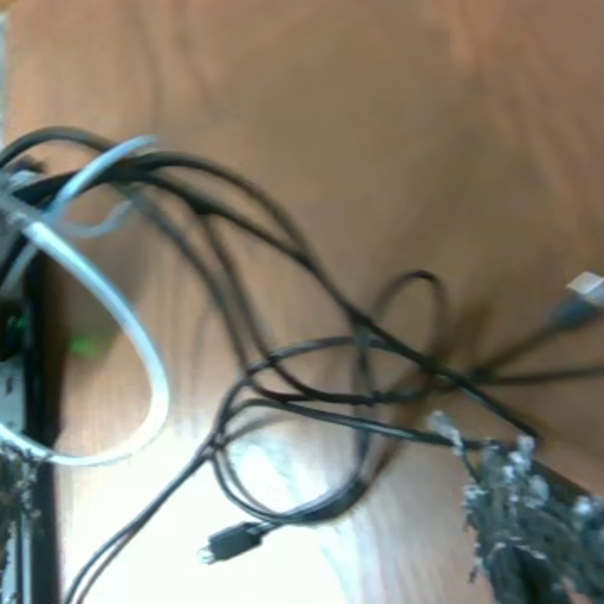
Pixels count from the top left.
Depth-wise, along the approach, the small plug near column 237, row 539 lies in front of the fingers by 163 mm.
